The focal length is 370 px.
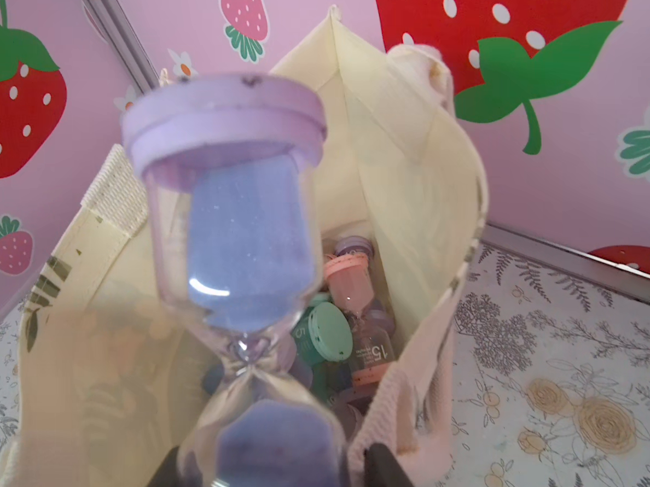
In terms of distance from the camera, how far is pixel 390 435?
0.314ft

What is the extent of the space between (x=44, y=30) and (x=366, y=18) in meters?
0.438

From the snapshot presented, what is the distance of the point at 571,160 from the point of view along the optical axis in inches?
13.96

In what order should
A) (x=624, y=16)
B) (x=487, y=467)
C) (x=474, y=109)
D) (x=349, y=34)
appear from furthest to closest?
(x=474, y=109) > (x=487, y=467) > (x=624, y=16) > (x=349, y=34)

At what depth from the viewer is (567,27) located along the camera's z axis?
28.8 cm

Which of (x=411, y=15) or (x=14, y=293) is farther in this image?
(x=14, y=293)

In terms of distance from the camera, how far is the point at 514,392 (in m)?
0.343

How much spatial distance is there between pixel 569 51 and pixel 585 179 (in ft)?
0.370

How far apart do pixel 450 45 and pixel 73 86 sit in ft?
1.692

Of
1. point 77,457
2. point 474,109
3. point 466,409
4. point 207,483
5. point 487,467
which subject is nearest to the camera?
point 207,483

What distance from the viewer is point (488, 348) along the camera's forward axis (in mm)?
365

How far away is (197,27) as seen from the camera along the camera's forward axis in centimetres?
46.8

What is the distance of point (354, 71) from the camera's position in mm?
205

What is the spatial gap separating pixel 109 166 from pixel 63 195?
18.44 inches

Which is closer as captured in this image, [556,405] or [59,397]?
[59,397]

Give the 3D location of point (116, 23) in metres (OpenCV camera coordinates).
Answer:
(-0.315, -0.307, 0.527)

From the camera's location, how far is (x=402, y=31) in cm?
34.7

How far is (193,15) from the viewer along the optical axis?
1.503 feet

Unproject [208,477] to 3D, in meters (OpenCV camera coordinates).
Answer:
(-0.023, 0.043, 0.068)

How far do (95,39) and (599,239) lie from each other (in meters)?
0.683

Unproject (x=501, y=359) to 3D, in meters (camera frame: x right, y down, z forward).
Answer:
(0.158, 0.101, 0.359)

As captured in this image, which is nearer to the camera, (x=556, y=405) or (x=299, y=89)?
(x=299, y=89)

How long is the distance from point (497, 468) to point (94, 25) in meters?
0.706
